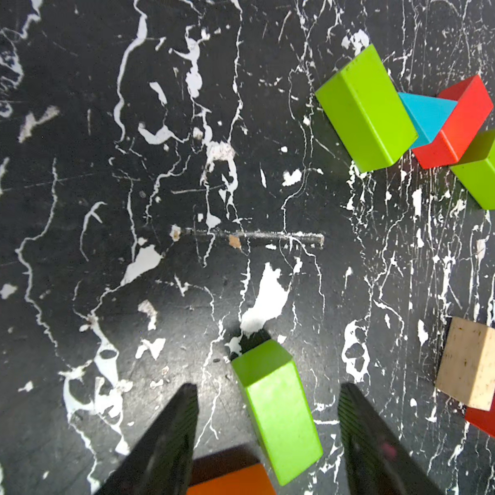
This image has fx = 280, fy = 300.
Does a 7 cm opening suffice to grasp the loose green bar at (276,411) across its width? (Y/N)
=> Y.
